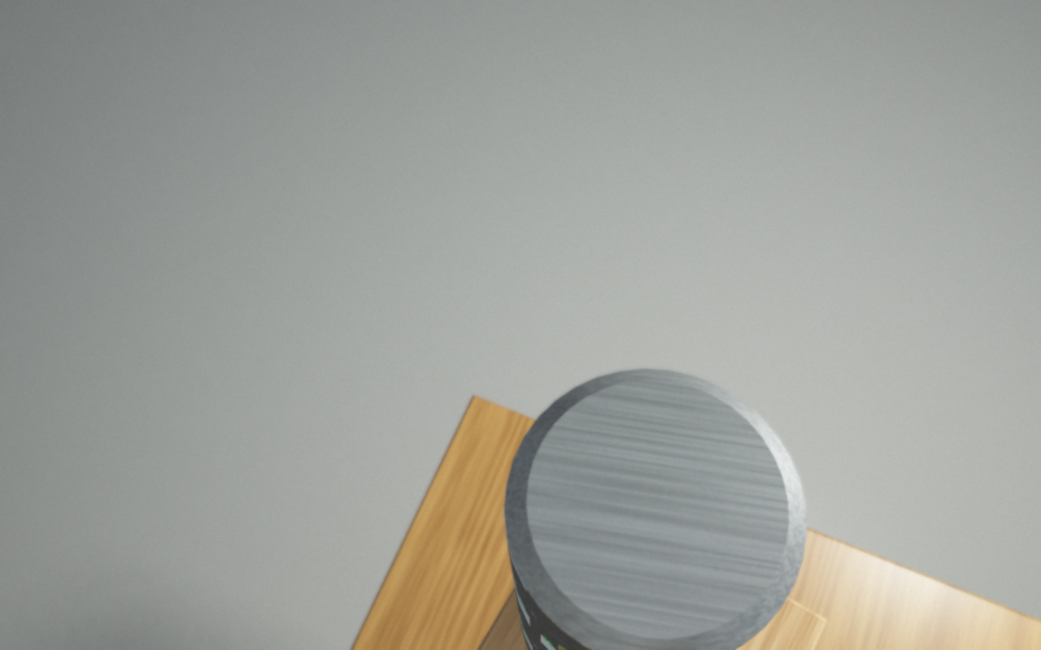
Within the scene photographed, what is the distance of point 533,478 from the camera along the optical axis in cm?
15.9

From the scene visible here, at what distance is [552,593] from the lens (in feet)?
0.498

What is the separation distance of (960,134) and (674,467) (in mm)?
1462

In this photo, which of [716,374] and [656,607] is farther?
[716,374]

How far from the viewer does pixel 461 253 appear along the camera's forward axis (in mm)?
1351

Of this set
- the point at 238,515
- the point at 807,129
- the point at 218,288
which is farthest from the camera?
the point at 807,129

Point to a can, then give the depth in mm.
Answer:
(651, 517), 156 mm

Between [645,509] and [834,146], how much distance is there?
1.381m

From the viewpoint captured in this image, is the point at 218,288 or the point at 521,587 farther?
the point at 218,288

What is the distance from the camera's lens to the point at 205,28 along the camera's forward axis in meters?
1.552

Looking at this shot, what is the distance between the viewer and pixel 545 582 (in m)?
0.153

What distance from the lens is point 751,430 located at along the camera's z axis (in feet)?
0.531

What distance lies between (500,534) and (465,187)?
911mm

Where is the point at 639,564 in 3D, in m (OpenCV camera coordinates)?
(0.020, 0.040, 0.152)

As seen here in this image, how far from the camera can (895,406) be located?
123.3 centimetres

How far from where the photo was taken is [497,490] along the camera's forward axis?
1.876 ft

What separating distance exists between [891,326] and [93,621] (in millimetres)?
1128

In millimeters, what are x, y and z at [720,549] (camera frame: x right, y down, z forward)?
(34, 38, 153)
